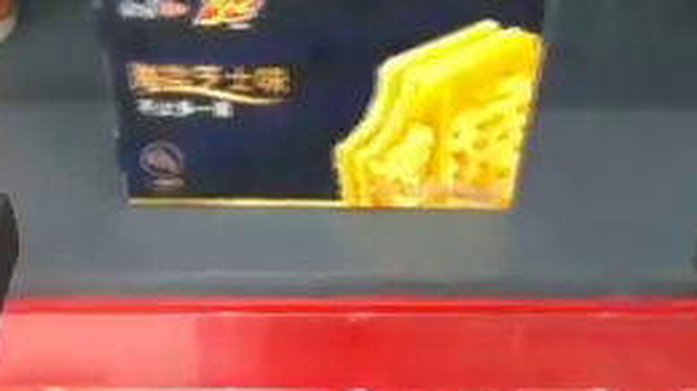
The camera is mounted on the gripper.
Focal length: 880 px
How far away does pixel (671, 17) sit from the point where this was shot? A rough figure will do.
Roughly 510 millimetres.

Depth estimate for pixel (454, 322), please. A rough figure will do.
Roughly 311 millimetres.

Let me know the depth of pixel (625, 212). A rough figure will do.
Roughly 359 millimetres.

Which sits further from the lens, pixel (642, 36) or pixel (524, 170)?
Pixel (642, 36).

